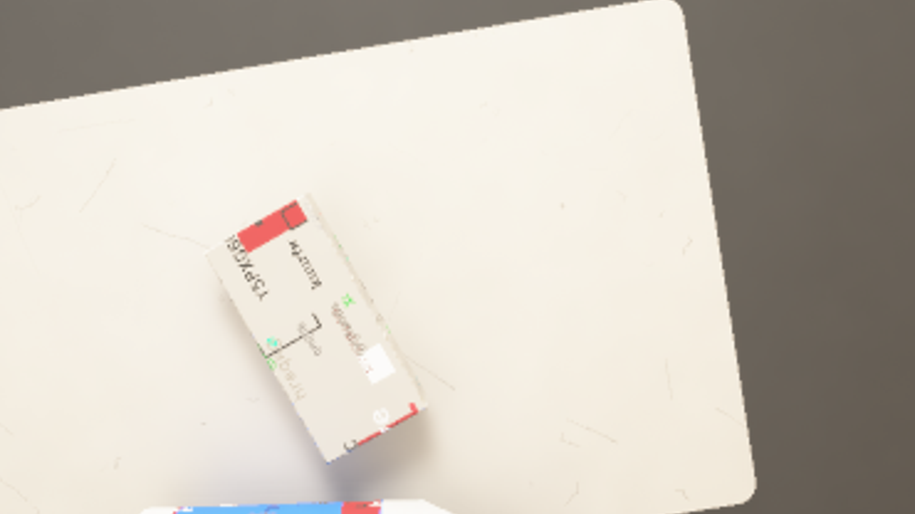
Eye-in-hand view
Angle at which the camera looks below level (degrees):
83
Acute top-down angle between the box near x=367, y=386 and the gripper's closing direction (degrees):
60
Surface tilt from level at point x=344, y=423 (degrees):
0
